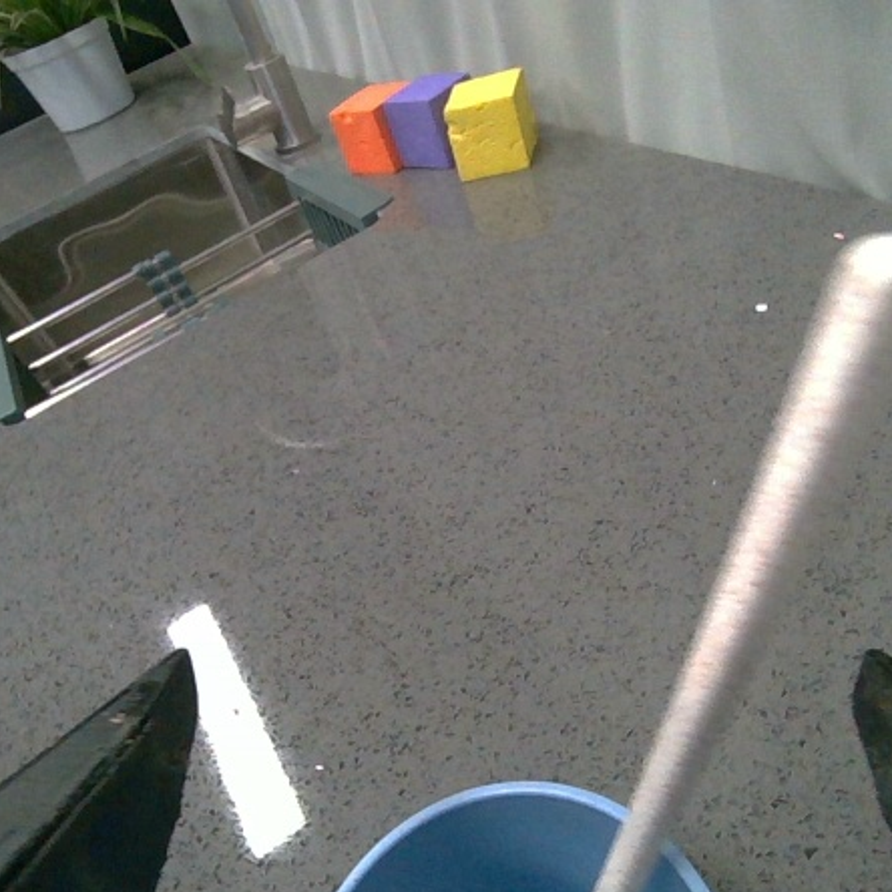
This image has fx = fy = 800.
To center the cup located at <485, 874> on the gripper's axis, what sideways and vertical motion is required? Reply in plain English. You'd move 0.2 centimeters right and 10.6 centimeters down.
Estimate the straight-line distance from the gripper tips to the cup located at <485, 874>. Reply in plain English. I'd put it at 11.5 centimeters.
